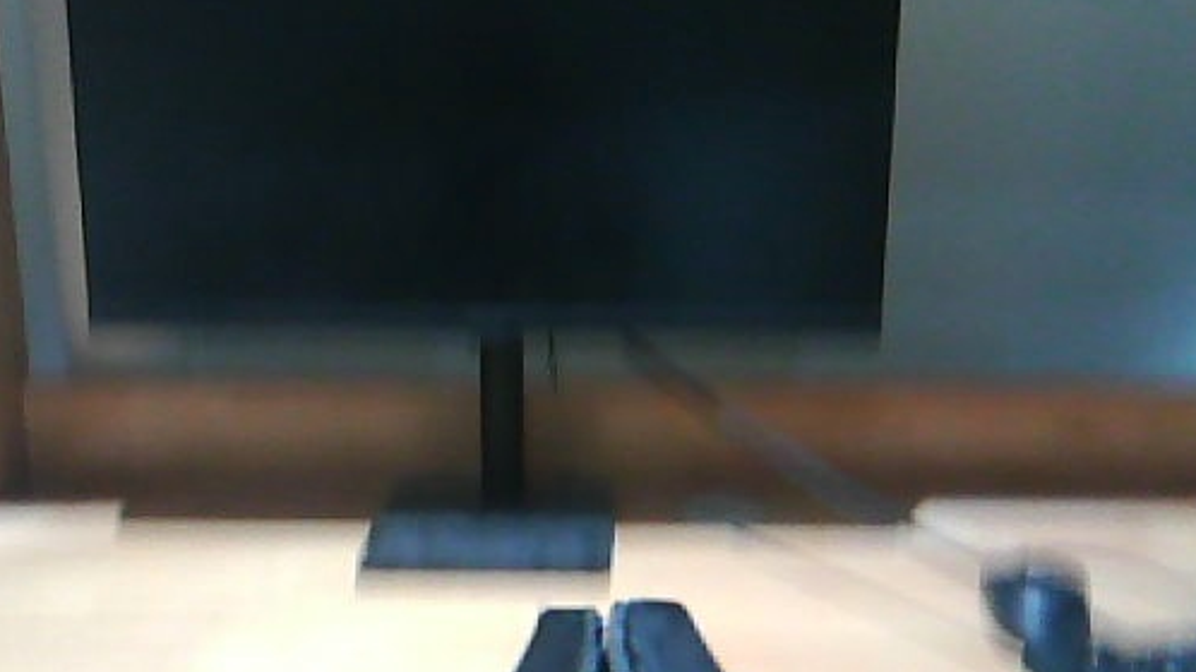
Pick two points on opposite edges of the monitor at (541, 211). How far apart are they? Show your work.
Actual span ≈ 55.9 cm
Edge pixels: (80, 211), (887, 211)
Span in the image = 887 - 80 = 807 px
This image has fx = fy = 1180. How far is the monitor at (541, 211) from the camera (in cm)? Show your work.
Distance from the camera = focal length * actual span / span in the image = 1180 * 55.9 / 807 = 81.7 cm
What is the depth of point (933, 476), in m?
1.02
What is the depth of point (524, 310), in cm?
84.9
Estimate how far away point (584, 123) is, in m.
0.82
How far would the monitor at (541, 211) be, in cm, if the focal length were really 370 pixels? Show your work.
Distance from the camera = focal length * actual span / span in the image = 370 * 55.9 / 807 = 25.6 cm
